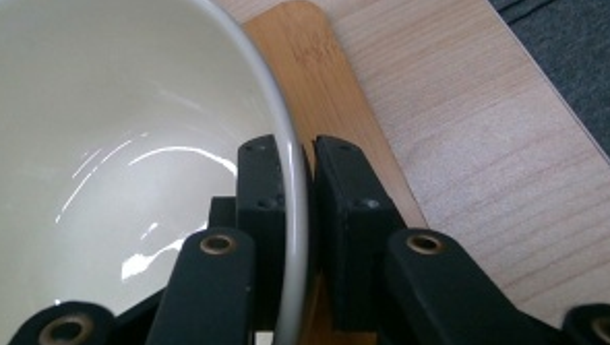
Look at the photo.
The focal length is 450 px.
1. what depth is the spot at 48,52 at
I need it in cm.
Roughly 15cm from the viewpoint.
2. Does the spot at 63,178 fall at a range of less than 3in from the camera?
no
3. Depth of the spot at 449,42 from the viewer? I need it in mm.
The camera is 145mm from the spot at 449,42.
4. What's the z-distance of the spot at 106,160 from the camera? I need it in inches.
Somewhere near 7in.
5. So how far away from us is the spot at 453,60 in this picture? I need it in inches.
6in from the camera.
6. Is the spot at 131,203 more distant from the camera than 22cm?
no
